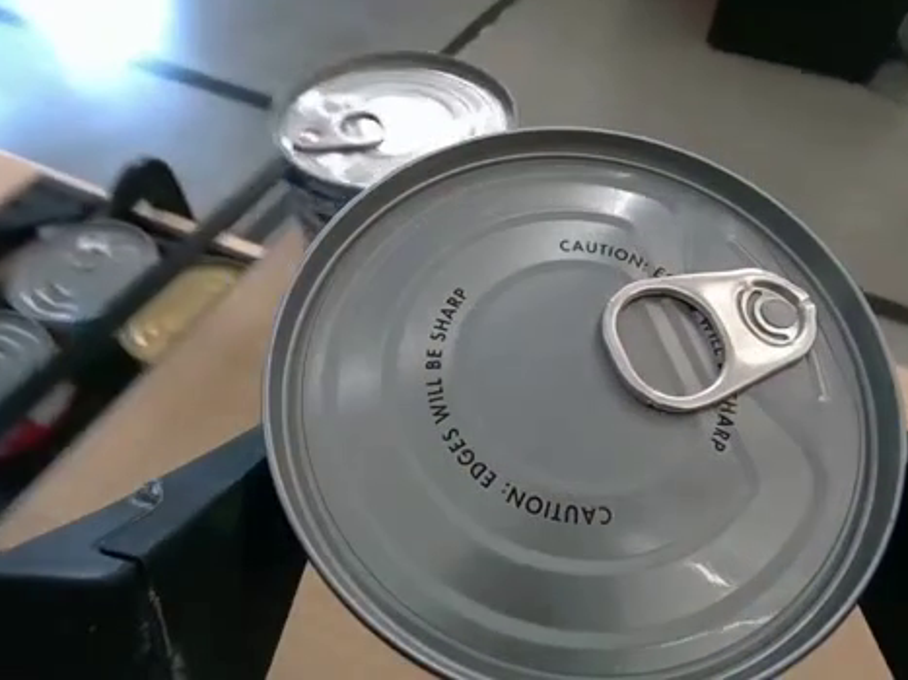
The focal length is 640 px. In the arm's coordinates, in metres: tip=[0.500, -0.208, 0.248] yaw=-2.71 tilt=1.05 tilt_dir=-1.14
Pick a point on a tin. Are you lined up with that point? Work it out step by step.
Tin: at (578, 401)
Where the gripper would land if lowered straight down: (580, 436)
Offset right in the image: about -0.003 m
Offset up in the image: about -0.009 m (measured in the arm's xy plane; from this camera angle, the point appears above the landing spot)
Image right, in the arm's axes = (cos(yaw), sin(yaw)) = (cos(-2.71), sin(-2.71)) = (-0.908, -0.418)
Image up, in the arm's axes = (-sin(yaw), cos(yaw)) = (0.418, -0.908)
Move = offset right * image right + offset up * image up = -0.003 * (-0.908, -0.418) + (-0.009) * (0.418, -0.908) = (-0.001, 0.009) m
New position = tip + move = (0.500, -0.208) + (-0.001, 0.009) = (0.499, -0.199) m
Length of the move = sqrt((-0.001)^2 + 0.009^2) = 0.009 m
Lined up (within 0.02 m)? 0.009 < 0.02, so yes
